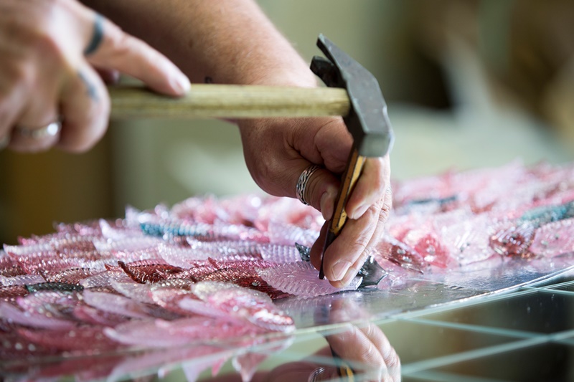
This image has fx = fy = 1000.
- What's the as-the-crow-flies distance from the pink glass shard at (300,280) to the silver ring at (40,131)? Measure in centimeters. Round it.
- 21 centimetres.
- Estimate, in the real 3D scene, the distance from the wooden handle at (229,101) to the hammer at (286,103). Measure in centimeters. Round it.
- 3 centimetres.
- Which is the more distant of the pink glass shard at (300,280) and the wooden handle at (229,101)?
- The pink glass shard.
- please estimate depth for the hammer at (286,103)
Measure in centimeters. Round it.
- 57 centimetres.
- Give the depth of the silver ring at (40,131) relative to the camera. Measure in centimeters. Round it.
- 51 centimetres.
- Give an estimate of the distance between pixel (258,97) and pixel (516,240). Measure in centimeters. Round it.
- 28 centimetres.
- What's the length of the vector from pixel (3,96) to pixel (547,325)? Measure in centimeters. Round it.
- 33 centimetres.
